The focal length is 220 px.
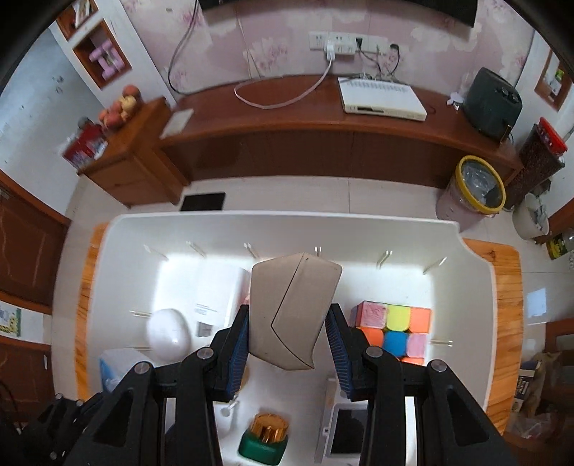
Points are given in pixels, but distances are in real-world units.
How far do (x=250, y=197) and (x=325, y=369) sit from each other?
936 mm

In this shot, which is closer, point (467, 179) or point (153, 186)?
point (467, 179)

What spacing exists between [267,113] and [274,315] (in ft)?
2.64

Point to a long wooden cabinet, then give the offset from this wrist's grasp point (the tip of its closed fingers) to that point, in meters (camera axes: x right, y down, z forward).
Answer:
[305, 118], offset (0.051, -0.500, 0.533)

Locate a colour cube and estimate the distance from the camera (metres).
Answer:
(395, 332), 0.131 metres

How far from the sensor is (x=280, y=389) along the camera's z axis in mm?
173

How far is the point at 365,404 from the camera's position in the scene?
141 millimetres

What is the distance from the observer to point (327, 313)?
0.11 meters

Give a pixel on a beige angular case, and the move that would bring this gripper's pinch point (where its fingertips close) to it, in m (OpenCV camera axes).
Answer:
(292,309), offset (0.000, -0.009, -0.023)

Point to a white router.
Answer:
[380,97]

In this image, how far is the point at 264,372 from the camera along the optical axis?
179 mm

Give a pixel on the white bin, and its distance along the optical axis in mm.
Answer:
(115, 258), 157 mm

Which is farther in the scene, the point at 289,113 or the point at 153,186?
the point at 153,186

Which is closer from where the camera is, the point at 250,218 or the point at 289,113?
the point at 250,218

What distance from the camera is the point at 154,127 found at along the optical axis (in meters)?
0.74

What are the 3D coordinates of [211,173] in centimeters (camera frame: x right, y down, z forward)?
(-40.0, -40.2, 102.2)

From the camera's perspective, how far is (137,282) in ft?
0.61

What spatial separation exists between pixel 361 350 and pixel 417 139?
84.8cm

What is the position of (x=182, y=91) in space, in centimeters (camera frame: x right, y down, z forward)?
(-57.9, -86.8, 85.2)

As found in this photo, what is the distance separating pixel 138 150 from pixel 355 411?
1.04 m

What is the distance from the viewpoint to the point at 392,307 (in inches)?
5.36

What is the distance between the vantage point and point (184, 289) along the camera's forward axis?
8.37 inches

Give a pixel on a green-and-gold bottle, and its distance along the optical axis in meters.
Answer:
(266, 437), 0.132 meters
